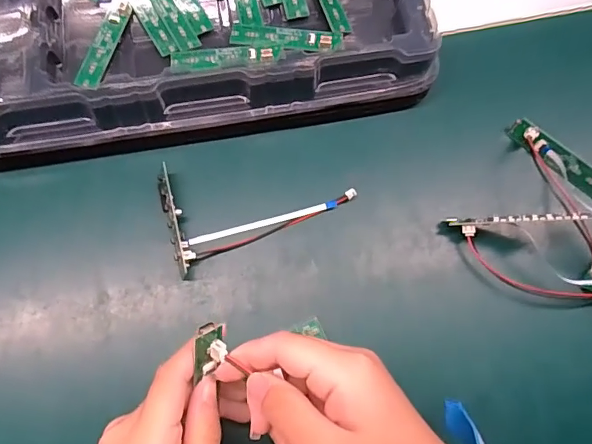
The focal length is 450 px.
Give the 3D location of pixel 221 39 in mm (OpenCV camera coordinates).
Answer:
(-57, -139, 341)

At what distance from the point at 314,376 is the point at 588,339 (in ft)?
0.768

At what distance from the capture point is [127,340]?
0.307m

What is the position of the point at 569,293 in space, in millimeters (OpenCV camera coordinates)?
(192, 51, 333)

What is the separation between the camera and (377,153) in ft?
1.168

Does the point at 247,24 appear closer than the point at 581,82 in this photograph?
Yes

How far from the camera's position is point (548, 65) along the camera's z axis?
39.3 centimetres

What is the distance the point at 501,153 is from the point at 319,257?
6.61 inches

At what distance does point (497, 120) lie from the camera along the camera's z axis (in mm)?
375

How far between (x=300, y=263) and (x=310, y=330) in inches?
1.90

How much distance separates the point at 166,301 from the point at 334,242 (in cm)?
12.8

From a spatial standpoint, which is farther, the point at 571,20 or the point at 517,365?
the point at 571,20

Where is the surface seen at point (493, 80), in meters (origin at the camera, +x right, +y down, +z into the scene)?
(0.162, -0.116, 0.385)

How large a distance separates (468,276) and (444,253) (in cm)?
2.3

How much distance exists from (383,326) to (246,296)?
99 millimetres

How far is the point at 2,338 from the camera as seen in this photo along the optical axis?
0.969ft

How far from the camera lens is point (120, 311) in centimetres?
31.0

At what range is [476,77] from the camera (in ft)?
1.257

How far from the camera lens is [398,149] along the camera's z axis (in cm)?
35.7

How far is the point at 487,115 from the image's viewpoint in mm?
377

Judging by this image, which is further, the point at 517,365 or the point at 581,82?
the point at 581,82
